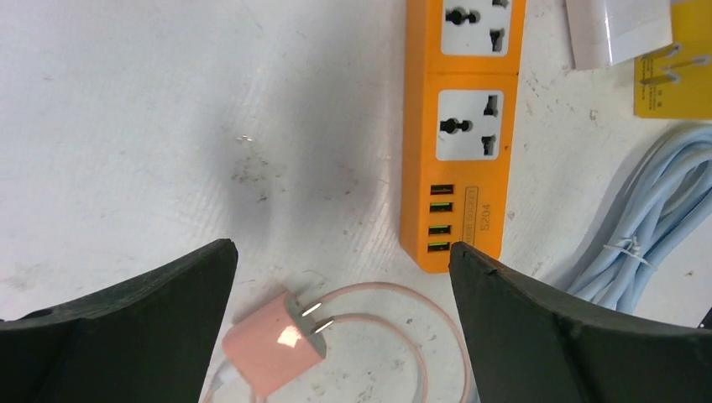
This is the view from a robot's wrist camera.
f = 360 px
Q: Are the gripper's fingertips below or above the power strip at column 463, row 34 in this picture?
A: below
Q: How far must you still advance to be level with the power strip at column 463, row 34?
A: 86 mm
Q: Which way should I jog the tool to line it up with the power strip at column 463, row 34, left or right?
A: right
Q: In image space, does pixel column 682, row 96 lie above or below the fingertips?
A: above
